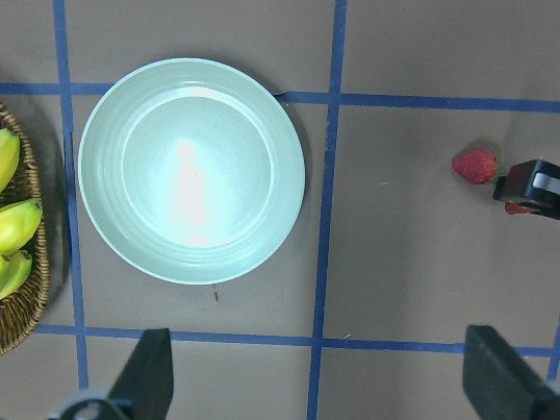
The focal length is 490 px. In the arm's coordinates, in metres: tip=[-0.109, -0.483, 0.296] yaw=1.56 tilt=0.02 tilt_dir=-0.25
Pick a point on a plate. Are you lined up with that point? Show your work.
Plate: at (192, 168)
Spot straight below the gripper: (303, 191)
Offset right in the picture ≈ -0.100 m
Offset up in the picture ≈ 0.021 m
Picture right, in the arm's axes = (cos(yaw), sin(yaw)) = (cos(1.56), sin(1.56)) = (0.011, 1.000)
Picture up, in the arm's axes = (-sin(yaw), cos(yaw)) = (-1.000, 0.011)
Move = offset right · picture right + offset up · picture up = -0.100 · (0.011, 1.000) + 0.021 · (-1.000, 0.011) = (-0.022, -0.100) m
Goal = tip + move = (-0.109, -0.483) + (-0.022, -0.100) = (-0.131, -0.583) m
Distance to move = √((-0.022)² + (-0.100)²) = 0.102 m
Lined up (within 0.02 m)? 0.102 ≥ 0.02, so no
